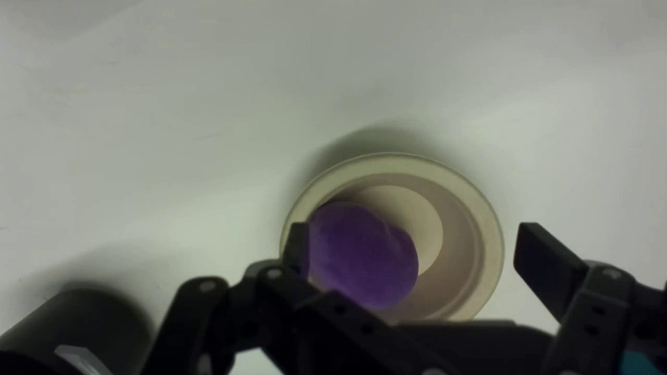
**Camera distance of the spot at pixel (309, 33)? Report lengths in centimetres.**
approximately 26 cm

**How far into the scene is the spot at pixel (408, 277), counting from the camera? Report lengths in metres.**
approximately 0.26 m

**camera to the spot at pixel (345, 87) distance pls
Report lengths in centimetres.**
approximately 27 cm

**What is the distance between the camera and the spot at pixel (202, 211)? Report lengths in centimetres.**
approximately 31 cm

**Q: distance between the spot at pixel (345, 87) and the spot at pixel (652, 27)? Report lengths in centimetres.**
approximately 20 cm

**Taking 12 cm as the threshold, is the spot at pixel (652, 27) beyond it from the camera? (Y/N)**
Y

